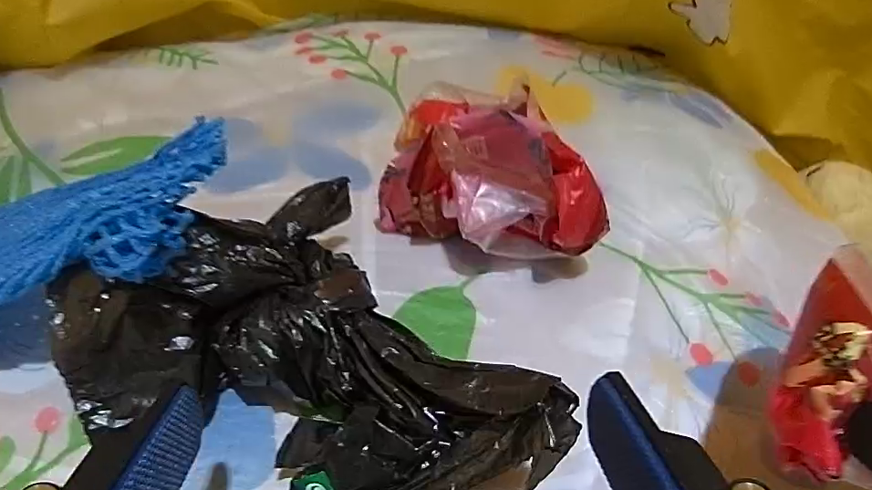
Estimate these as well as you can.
For a two-finger grasp, how wide is the red wrapper at (484, 171)?
1) 0.082m
2) 0.029m
3) 0.017m
4) 0.049m
Answer: 1
How far is the black plastic bag at (256, 311) from where the picture was taken?
1) 0.341m
2) 0.157m
Answer: 2
